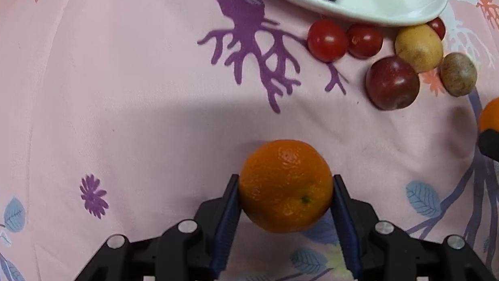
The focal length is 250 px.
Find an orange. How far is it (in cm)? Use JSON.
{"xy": [286, 178], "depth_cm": 10.0}
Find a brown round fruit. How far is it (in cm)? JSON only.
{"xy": [458, 74], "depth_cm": 18.1}
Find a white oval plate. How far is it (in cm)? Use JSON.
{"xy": [420, 1], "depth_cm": 20.6}
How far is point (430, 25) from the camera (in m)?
0.193
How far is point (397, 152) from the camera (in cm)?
17.4
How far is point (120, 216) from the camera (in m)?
0.125
